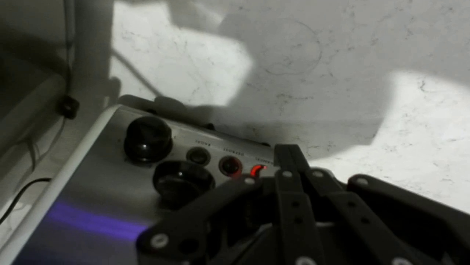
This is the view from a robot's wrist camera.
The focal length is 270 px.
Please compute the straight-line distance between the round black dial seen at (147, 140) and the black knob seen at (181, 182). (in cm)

~4.0 cm.

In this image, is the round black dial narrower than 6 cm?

Yes.

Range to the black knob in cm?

~13.9 cm.

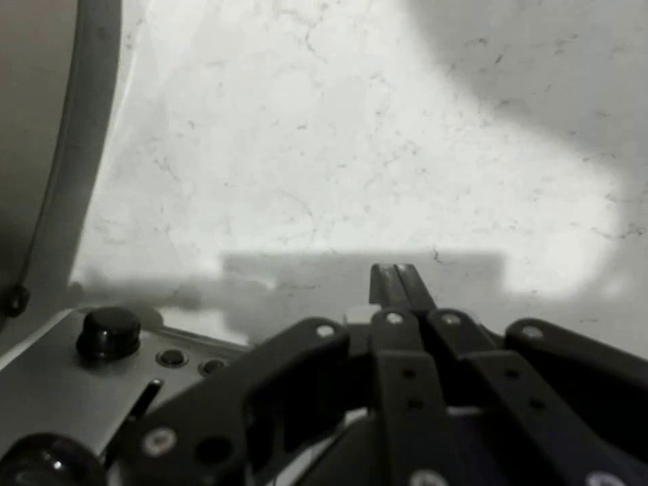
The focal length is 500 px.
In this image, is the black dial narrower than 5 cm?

Yes.

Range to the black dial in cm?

~23.7 cm.

